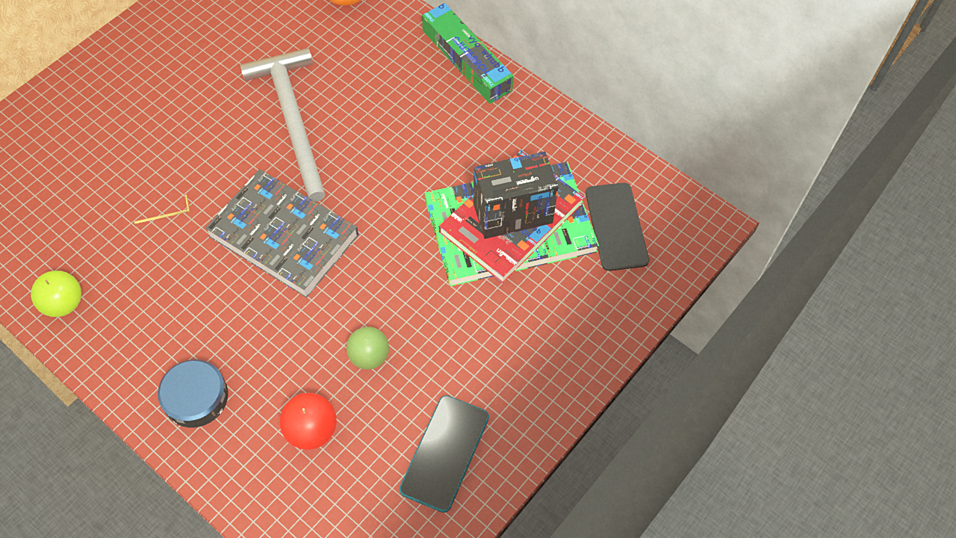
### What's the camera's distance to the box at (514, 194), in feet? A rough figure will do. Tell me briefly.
The box at (514, 194) sits 4 feet from the camera.

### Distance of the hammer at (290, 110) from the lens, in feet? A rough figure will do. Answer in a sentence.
Relative to the camera, the hammer at (290, 110) sits at a depth of 5 feet.

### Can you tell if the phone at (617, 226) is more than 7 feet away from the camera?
No.

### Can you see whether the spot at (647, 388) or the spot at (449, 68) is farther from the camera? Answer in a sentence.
Of the spot at (647, 388) and the spot at (449, 68), the camera is farther from the spot at (647, 388).

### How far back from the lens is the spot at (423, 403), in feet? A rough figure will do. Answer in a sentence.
The camera is separated from the spot at (423, 403) by 4 feet.

